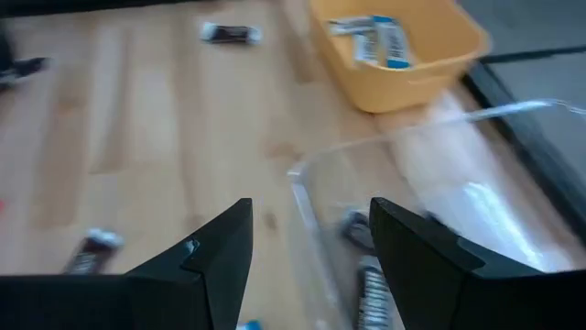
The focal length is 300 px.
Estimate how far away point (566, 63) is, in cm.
171.0
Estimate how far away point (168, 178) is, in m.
0.29
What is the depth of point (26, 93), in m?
0.34
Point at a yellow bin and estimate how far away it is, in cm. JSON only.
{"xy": [446, 37], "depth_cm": 34.7}
